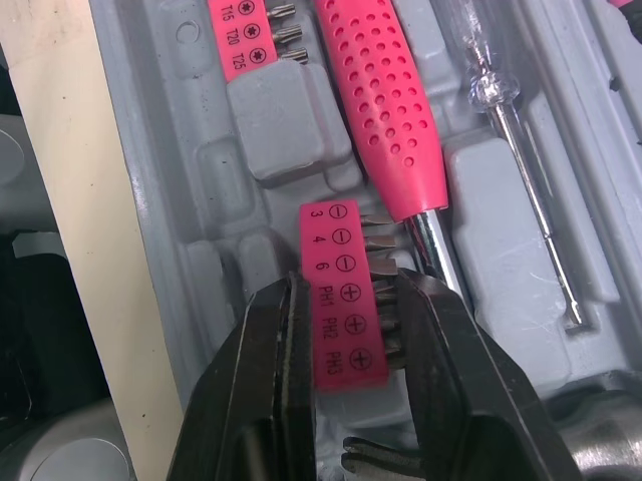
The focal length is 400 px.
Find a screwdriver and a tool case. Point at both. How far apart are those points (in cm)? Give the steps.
Screwdriver: at (388, 114), depth: about 10.6 cm
Tool case: at (226, 157), depth: about 12.1 cm
Difference across the image: about 4.8 cm
Depth difference = 12.1 - 10.6 = 1.5 cm
Distance = sqrt(difference across the image^2 + depth difference^2) = sqrt(4.8^2 + 1.5^2) = 5.0 cm
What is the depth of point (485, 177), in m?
0.105
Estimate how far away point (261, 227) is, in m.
0.116
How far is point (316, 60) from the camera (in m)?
0.121
